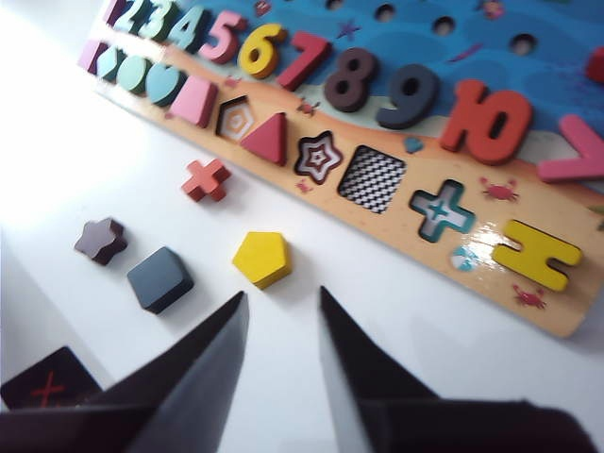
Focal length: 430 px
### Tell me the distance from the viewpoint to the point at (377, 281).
23.8 centimeters

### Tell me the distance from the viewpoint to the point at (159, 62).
33.9 centimeters

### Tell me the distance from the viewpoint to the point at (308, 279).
25.0 centimeters

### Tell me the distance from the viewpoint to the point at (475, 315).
21.7 centimeters

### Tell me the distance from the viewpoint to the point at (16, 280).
36.9 centimeters

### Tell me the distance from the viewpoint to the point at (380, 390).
7.2 centimeters

